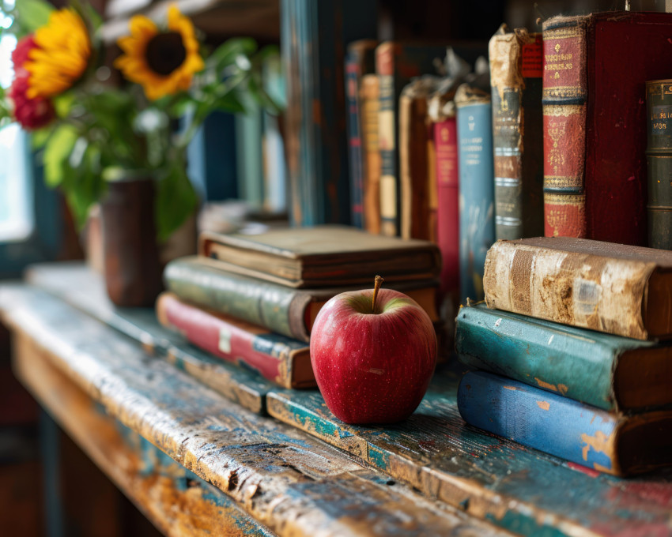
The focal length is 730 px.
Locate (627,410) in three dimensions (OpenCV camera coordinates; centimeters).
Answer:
(19, 9, 47)

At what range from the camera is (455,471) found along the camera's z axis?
491 mm

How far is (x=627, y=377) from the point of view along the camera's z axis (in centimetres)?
46

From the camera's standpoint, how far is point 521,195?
668 millimetres

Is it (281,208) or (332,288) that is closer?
(332,288)

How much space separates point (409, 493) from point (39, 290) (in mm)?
1185

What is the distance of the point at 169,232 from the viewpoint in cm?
114

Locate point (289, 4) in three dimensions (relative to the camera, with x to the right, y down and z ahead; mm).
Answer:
(-62, -352, 978)

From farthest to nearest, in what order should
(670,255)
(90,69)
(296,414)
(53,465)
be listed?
(53,465)
(90,69)
(296,414)
(670,255)

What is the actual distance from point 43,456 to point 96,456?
2.57 feet

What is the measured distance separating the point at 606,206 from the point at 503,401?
20 cm

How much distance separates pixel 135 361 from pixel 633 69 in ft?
2.15

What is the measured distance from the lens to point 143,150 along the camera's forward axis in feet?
4.01

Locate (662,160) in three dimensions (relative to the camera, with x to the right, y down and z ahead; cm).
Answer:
(26, -9, 59)

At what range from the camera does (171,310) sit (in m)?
0.93

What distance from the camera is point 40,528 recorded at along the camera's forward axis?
5.81 feet

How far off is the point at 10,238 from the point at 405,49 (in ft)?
3.88

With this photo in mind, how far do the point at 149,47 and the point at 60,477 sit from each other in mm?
1038

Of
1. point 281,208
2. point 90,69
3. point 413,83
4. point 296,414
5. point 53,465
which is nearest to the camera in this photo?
point 296,414

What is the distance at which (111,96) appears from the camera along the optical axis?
1.16 m

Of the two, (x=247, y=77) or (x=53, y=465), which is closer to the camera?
(x=247, y=77)

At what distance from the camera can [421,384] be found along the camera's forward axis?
576mm

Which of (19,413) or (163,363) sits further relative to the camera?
(19,413)
